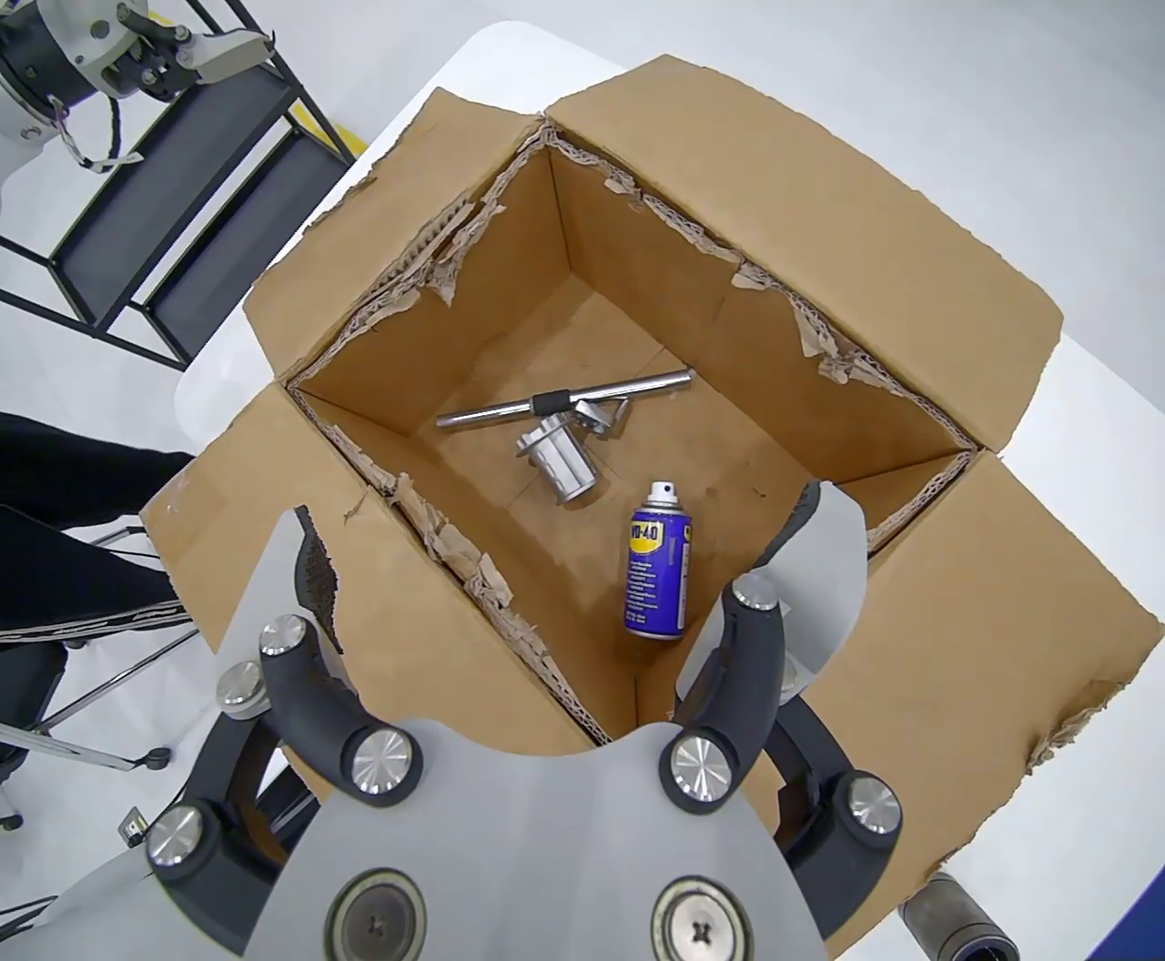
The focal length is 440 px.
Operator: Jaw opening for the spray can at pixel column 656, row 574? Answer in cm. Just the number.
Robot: 4.5
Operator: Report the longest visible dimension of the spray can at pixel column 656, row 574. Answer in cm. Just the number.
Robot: 11.5
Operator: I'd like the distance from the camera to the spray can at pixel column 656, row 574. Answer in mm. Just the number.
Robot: 313
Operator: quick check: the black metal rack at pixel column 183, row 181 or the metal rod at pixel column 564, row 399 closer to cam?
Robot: metal rod
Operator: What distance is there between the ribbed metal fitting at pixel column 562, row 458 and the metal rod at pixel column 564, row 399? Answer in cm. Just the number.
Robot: 6.0
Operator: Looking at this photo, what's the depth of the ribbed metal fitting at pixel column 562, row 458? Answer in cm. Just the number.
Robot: 34.4
